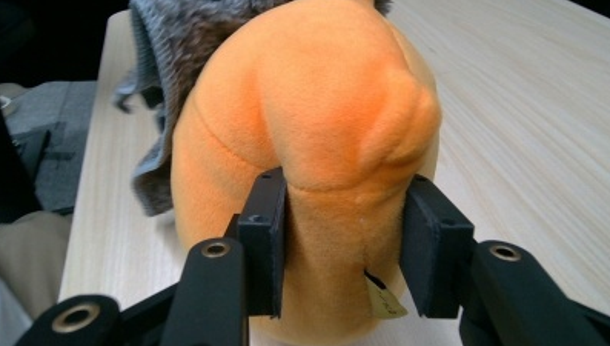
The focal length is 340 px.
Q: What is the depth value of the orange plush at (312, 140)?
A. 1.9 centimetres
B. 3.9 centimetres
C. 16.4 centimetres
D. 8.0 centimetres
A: D.
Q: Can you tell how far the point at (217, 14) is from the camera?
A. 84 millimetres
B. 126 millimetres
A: B.
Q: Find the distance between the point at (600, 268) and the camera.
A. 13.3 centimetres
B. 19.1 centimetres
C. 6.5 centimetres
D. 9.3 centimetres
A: B.
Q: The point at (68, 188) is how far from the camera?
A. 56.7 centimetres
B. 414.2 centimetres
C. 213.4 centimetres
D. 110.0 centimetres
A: D.
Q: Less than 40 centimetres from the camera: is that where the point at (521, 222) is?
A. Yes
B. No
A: A.
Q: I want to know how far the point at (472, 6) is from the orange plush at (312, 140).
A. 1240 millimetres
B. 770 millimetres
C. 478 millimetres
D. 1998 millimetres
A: C.
